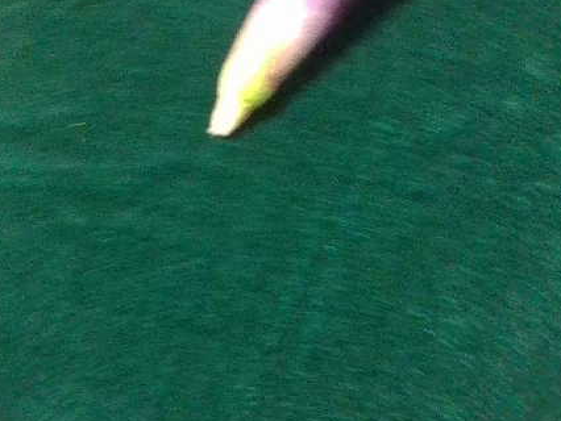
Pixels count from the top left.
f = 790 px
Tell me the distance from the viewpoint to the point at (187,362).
roughly 409 mm
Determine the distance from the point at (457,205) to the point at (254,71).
roughly 128 mm
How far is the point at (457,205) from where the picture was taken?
roughly 422 mm
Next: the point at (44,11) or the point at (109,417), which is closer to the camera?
the point at (109,417)
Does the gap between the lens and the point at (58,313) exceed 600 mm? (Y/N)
N
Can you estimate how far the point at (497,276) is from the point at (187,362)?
roughly 164 mm
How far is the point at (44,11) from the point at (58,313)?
roughly 180 mm
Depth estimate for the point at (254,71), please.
roughly 423 mm
